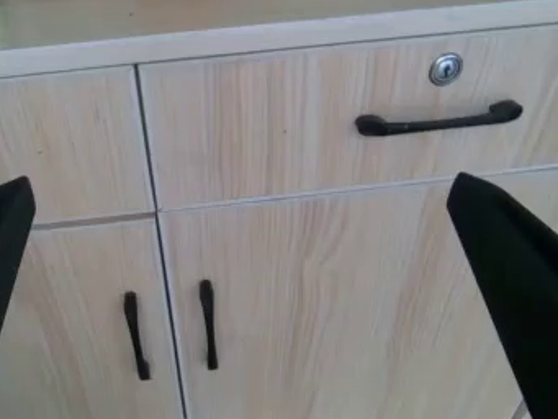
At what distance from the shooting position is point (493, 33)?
0.414 m

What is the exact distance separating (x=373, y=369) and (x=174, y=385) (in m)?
0.258

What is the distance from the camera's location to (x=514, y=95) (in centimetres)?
46.3

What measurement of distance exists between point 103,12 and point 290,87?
0.152 meters

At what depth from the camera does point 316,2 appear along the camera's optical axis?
15.98 inches

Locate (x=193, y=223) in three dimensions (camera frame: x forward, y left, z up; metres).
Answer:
(0.472, 0.077, -0.013)

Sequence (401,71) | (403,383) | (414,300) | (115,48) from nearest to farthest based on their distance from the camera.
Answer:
1. (115,48)
2. (401,71)
3. (414,300)
4. (403,383)

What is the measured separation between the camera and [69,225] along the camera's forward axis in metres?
0.442

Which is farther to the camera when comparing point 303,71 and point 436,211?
point 436,211

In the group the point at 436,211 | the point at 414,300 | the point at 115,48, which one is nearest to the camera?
the point at 115,48

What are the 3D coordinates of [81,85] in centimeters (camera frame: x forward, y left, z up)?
(35.9, 13.8, 8.6)

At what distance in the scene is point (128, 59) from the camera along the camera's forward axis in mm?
355

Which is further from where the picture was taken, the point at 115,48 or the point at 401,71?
the point at 401,71

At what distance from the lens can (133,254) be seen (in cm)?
48.0

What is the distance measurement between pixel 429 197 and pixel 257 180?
0.171 m

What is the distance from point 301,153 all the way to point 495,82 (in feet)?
0.524

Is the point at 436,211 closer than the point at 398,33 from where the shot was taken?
No

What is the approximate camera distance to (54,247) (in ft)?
1.490

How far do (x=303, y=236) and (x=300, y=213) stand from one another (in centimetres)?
3.2

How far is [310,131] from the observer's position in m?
0.433

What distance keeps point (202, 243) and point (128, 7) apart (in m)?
0.212

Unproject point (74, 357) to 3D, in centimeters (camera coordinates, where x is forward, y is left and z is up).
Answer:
(56.3, 22.5, -16.4)

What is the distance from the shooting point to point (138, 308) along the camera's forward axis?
20.86 inches
